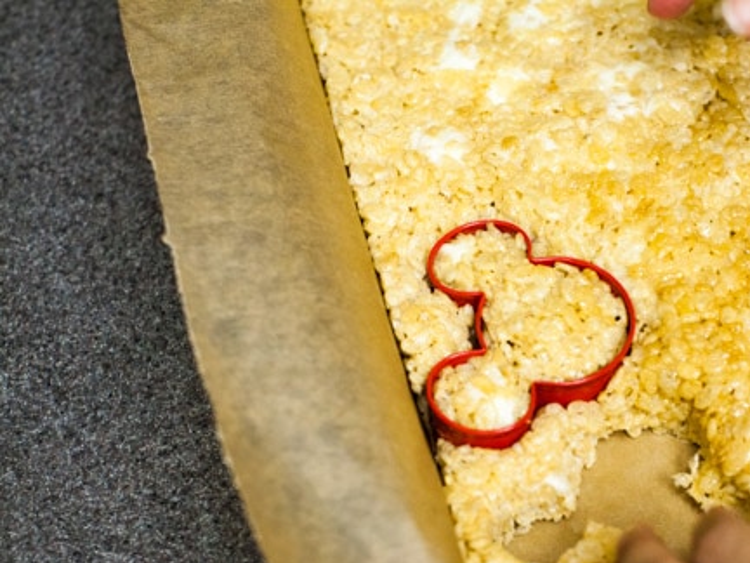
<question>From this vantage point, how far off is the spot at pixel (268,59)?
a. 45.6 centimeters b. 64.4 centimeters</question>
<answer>b</answer>
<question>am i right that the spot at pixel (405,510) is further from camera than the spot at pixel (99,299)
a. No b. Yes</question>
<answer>a</answer>
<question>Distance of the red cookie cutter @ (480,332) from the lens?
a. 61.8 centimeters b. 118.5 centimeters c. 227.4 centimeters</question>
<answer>a</answer>
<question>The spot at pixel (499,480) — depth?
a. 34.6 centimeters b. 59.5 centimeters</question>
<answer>b</answer>
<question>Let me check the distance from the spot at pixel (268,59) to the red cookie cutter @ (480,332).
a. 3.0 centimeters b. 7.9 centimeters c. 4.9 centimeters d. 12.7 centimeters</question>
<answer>d</answer>
